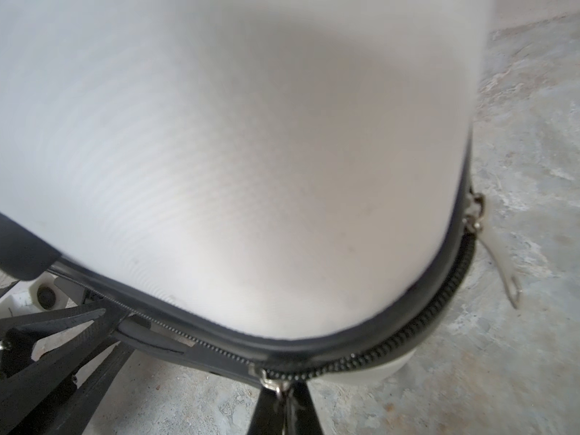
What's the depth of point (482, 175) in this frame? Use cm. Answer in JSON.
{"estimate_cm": 22.1}
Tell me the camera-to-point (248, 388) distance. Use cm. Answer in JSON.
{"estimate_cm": 16.9}
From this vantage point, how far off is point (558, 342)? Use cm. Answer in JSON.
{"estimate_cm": 13.9}
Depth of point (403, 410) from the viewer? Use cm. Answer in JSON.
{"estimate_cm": 13.8}
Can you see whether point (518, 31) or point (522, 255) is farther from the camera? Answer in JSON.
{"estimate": "point (518, 31)"}
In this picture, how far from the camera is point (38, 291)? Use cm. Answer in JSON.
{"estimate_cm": 19.7}
